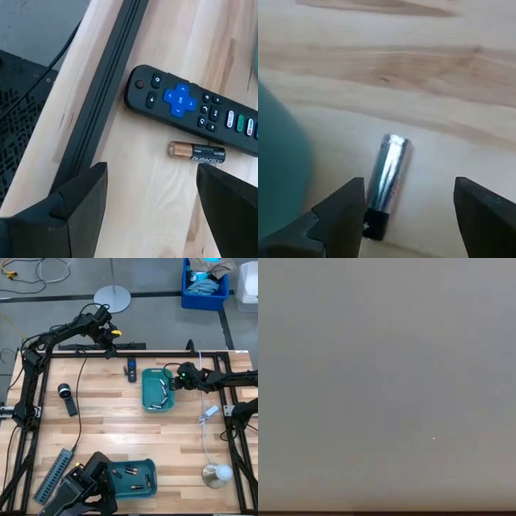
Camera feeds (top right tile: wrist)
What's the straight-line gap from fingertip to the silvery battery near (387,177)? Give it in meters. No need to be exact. The gap from the gripper tips to the silvery battery near (387,177) is around 0.02 meters.
